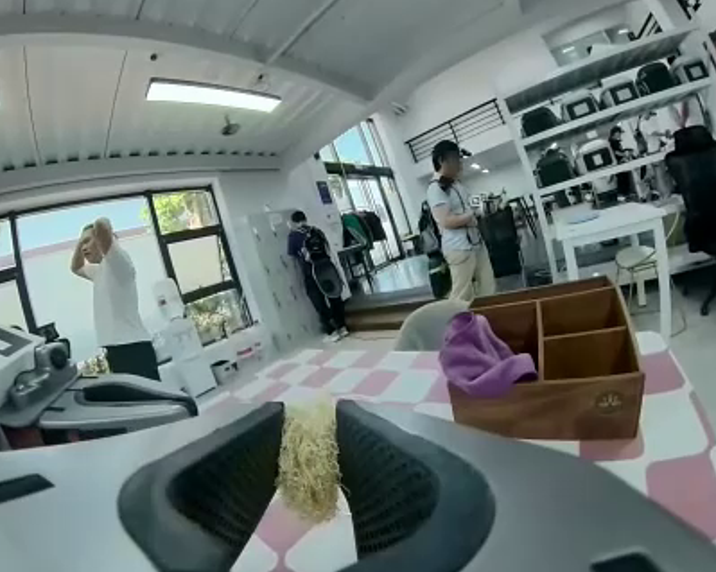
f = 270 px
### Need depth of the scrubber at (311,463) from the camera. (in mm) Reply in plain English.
Relative to the camera, the scrubber at (311,463) sits at a depth of 100 mm.

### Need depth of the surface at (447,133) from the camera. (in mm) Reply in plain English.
Relative to the camera, the surface at (447,133) sits at a depth of 4979 mm.

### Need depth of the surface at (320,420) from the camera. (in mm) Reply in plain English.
Relative to the camera, the surface at (320,420) sits at a depth of 107 mm.

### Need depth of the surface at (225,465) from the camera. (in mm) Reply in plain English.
Relative to the camera, the surface at (225,465) sits at a depth of 66 mm.

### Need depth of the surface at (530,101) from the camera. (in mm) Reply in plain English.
Relative to the camera, the surface at (530,101) sits at a depth of 1905 mm.

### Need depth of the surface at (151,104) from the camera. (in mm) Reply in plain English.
Relative to the camera, the surface at (151,104) sits at a depth of 1764 mm.

